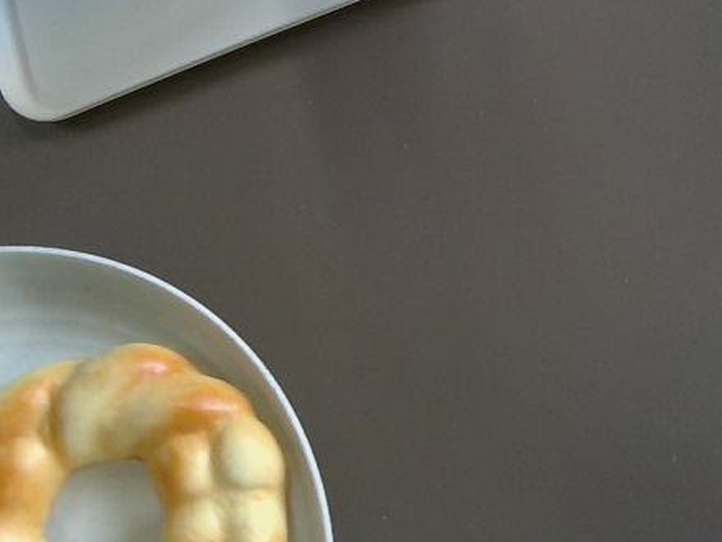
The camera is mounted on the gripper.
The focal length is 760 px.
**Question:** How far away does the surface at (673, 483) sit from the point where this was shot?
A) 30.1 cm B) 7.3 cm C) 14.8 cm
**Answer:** A

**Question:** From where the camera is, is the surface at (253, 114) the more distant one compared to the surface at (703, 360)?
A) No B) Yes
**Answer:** B

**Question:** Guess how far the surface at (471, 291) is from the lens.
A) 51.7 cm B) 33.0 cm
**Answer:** B

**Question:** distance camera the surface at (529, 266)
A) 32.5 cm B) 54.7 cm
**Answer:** A

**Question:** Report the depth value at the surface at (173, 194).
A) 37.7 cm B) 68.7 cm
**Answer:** A

